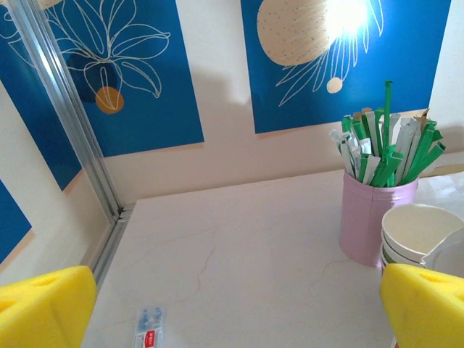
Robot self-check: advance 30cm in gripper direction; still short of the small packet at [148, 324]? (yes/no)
No
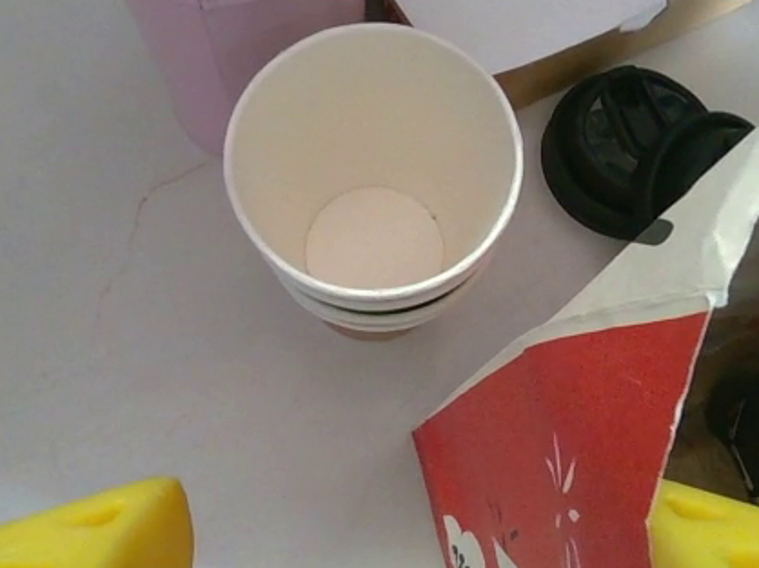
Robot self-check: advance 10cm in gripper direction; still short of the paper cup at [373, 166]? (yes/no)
Yes
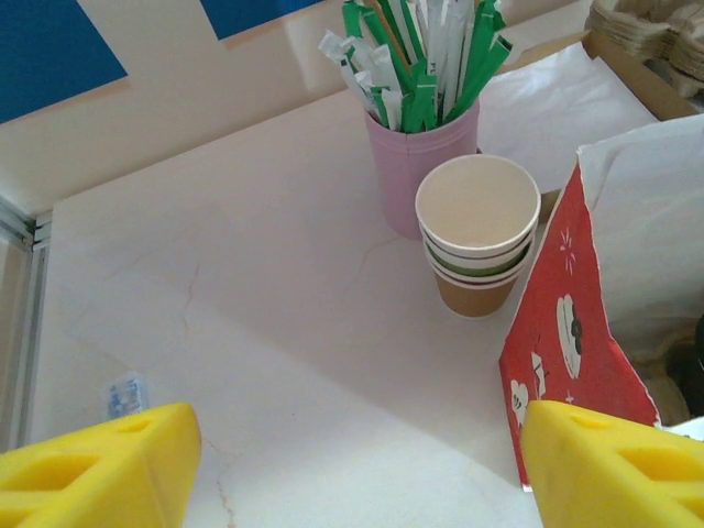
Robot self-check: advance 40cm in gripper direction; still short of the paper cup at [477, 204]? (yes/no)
No
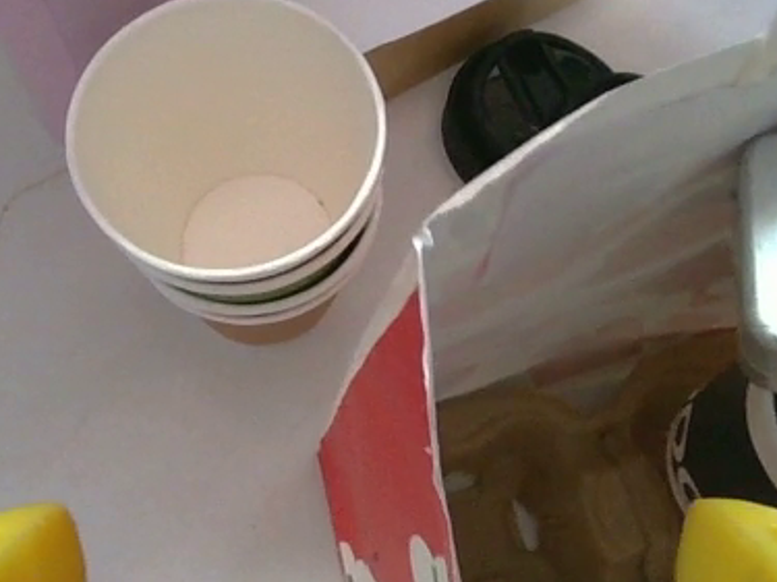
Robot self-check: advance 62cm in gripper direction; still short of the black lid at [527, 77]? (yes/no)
No
